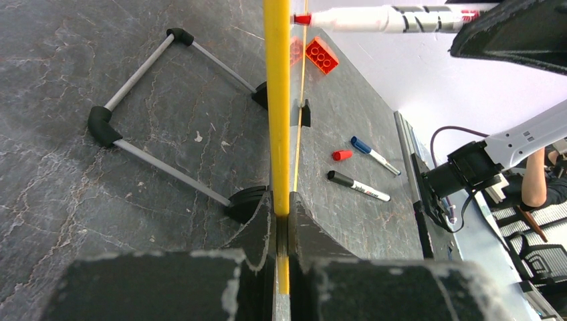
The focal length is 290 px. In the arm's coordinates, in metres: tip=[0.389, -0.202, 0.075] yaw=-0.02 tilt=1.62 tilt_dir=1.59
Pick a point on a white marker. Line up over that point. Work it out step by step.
White marker: pixel (335, 176)
Where the gripper would land: (217, 246)
Offset right in the picture: about 0.133 m
Offset up in the picture: about 0.132 m
Picture right, in the arm's axes = (cos(yaw), sin(yaw)) = (cos(-0.02), sin(-0.02)) = (1.000, -0.020)
Picture up, in the arm's axes = (-sin(yaw), cos(yaw)) = (0.020, 1.000)
Move = offset right * picture right + offset up * picture up = 0.133 * (1.000, -0.020) + 0.132 * (0.020, 1.000) = (0.136, 0.129) m
Goal = tip + move = (0.389, -0.202) + (0.136, 0.129) = (0.525, -0.073) m
Length of the move = sqrt(0.136^2 + 0.129^2) = 0.187 m
Lined up before moving (within 0.02 m)? 0.187 >= 0.02, so no
